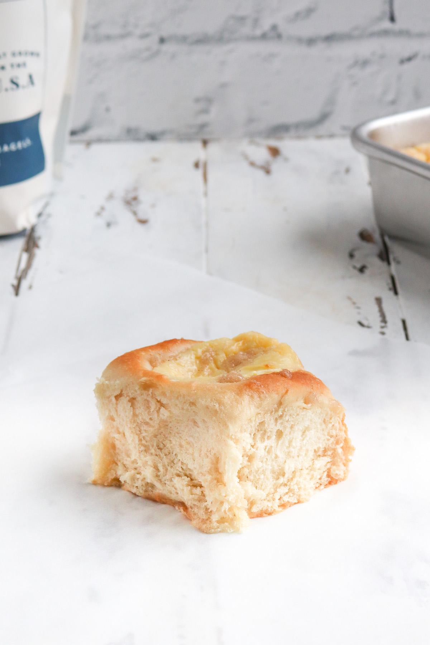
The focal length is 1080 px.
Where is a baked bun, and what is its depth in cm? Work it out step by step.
Position in the image: (218, 429)
Edge pixels: (100, 417), (349, 442)
Span in pixels = sqrt((349 - 100)^2 + (442 - 417)^2) = 250 px
Real span: about 8.5 cm
Distance from the camera = focal length * real span / span in pixels = 1080 * 8.5 / 250 = 36.7 cm
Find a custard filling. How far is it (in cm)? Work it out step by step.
Position in the image: (230, 358)
Edge pixels: (153, 367), (295, 353)
Span in pixels = sqrt((295 - 153)^2 + (367 - 353)^2) = 143 px
Real span: about 5.0 cm
Distance from the camera = focal length * real span / span in pixels = 1080 * 5.0 / 143 = 37.8 cm
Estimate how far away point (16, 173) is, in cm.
54.3
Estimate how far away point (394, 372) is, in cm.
42.6
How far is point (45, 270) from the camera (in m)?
0.524
